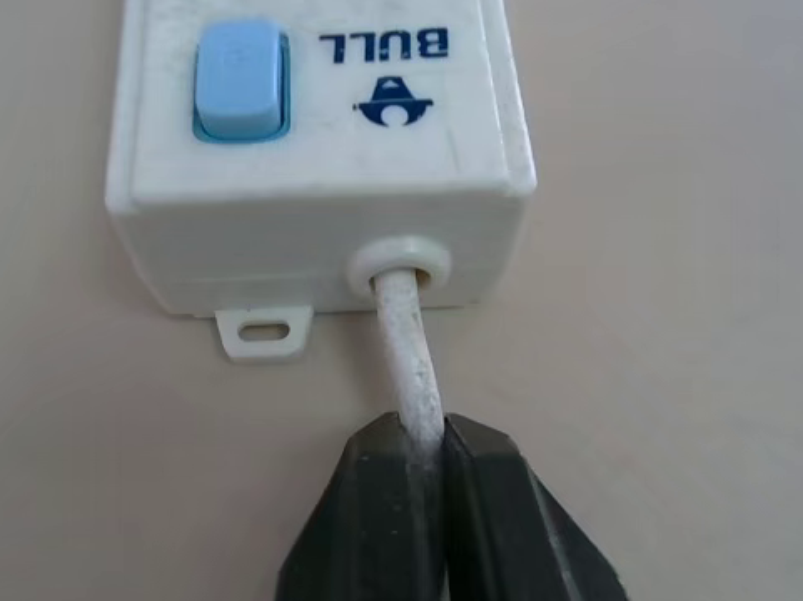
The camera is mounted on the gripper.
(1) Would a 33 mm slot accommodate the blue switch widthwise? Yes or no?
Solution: Yes
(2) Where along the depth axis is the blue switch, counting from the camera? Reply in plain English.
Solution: The range from the camera to the blue switch is 94 mm.
